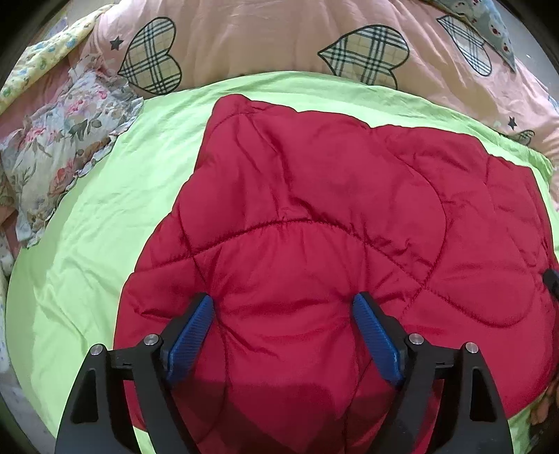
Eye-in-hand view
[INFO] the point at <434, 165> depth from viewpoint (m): 0.158
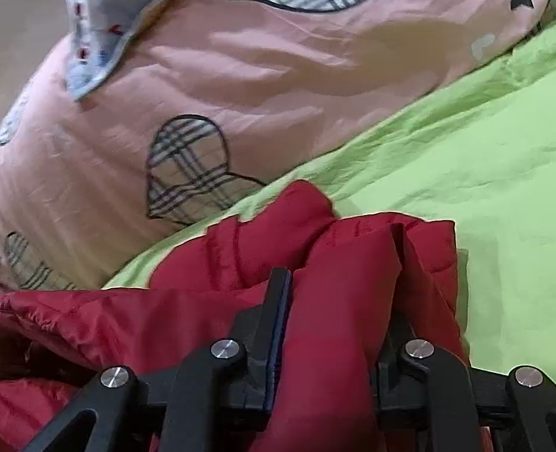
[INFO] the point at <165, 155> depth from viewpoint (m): 0.459
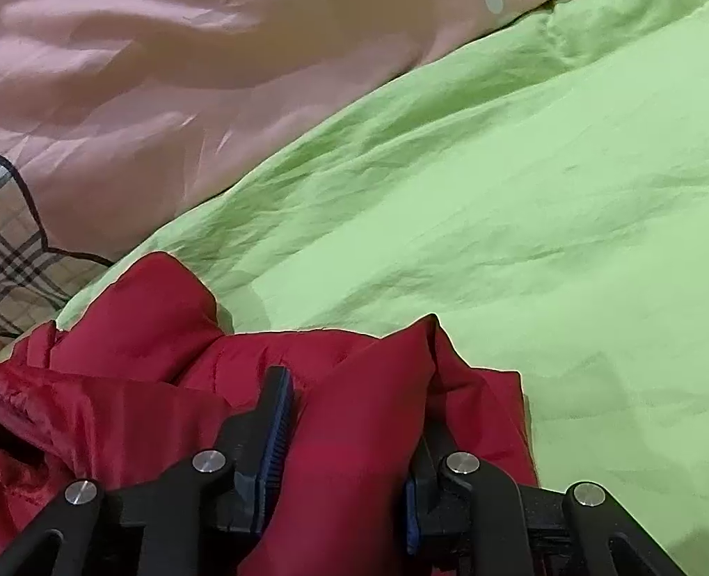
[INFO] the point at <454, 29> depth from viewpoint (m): 0.221
